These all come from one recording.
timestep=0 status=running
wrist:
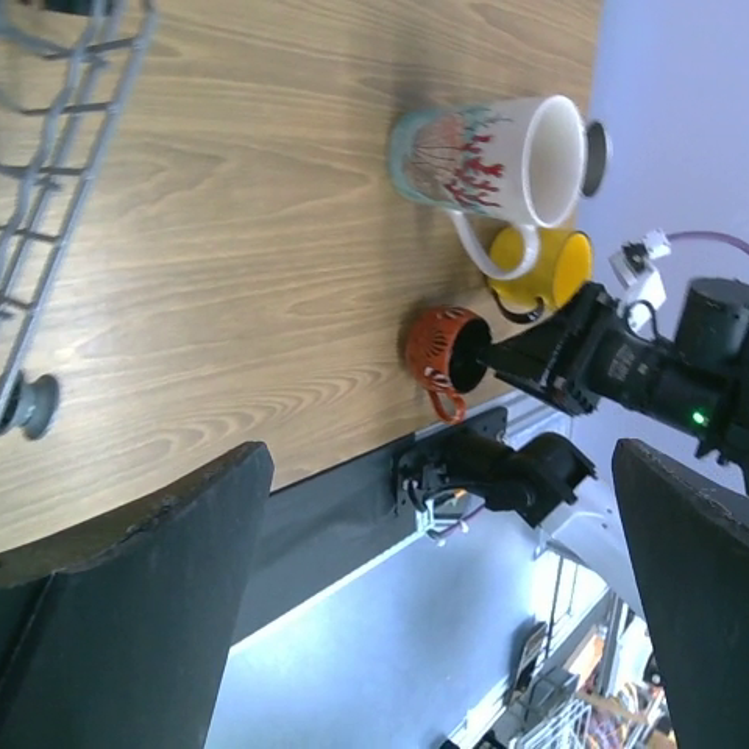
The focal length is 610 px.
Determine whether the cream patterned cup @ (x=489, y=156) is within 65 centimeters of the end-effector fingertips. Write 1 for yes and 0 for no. 1
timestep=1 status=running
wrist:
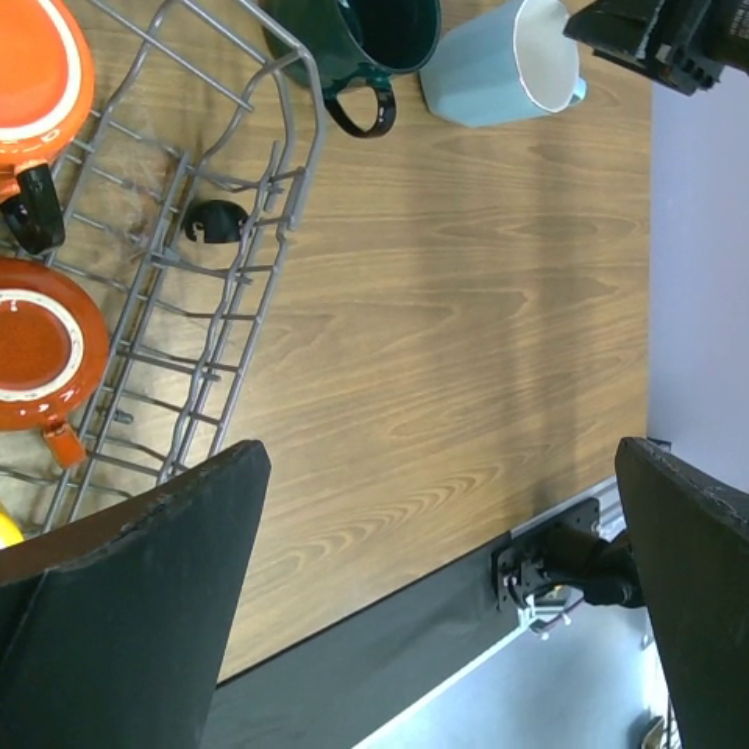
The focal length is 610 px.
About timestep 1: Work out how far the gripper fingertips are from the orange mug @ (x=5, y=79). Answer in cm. The orange mug @ (x=5, y=79) sits 23.5 centimeters from the gripper's fingertips.
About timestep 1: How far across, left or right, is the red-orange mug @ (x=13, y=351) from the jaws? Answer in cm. Seen from the wrist camera, the red-orange mug @ (x=13, y=351) is offset from the fingertips by 18.9 centimeters left.
